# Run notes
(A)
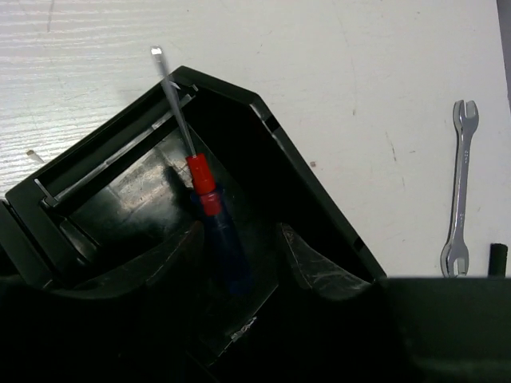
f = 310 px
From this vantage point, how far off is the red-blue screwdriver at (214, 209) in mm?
About 171 mm.
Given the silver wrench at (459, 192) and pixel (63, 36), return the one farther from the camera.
That's the silver wrench at (459, 192).
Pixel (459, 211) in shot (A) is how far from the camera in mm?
Maybe 383 mm.
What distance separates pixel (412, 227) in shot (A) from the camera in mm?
Around 345 mm.
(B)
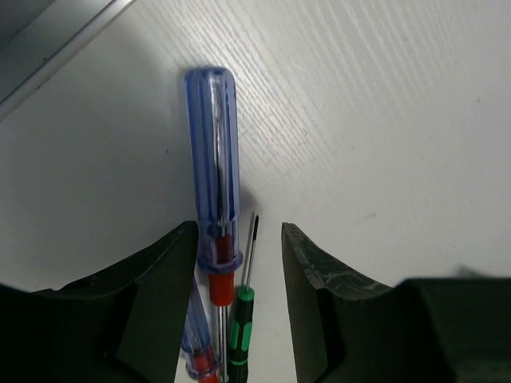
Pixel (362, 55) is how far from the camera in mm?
I'd estimate 155 mm.
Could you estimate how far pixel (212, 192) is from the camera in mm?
It's about 144 mm away.
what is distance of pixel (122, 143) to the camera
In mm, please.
139 mm.
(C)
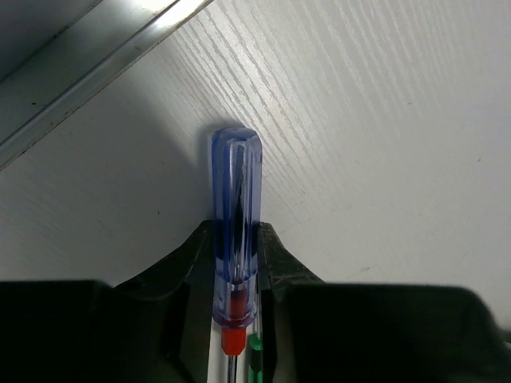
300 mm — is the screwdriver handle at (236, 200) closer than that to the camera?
Yes.
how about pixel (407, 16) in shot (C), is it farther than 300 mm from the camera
No.
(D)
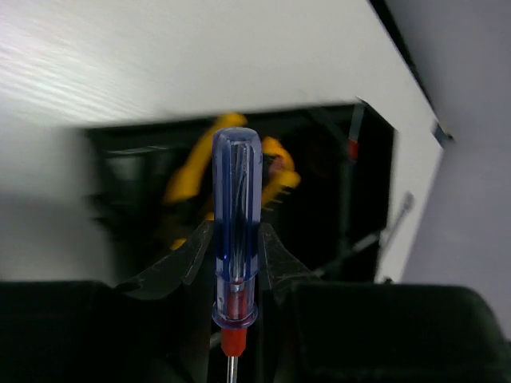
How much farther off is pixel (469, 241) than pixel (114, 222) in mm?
Pixel (469, 241) sits 553 mm further back.
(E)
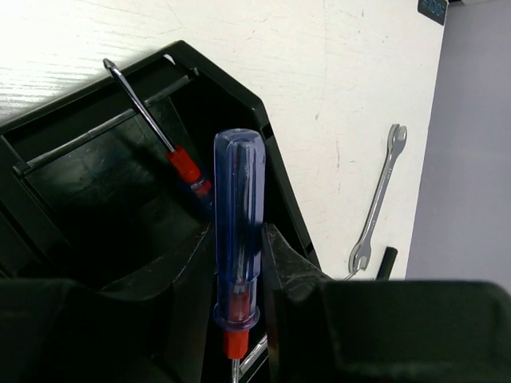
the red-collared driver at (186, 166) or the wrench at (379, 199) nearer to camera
The red-collared driver, I think.
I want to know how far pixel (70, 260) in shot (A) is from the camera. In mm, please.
That's 124 mm.
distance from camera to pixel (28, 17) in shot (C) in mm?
I'd estimate 102 mm.
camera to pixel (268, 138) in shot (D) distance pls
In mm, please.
It's roughly 293 mm from the lens.
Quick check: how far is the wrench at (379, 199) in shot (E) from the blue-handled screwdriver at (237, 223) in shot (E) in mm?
About 380 mm apart.
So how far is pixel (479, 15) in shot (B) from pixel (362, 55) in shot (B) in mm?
roughly 72 mm
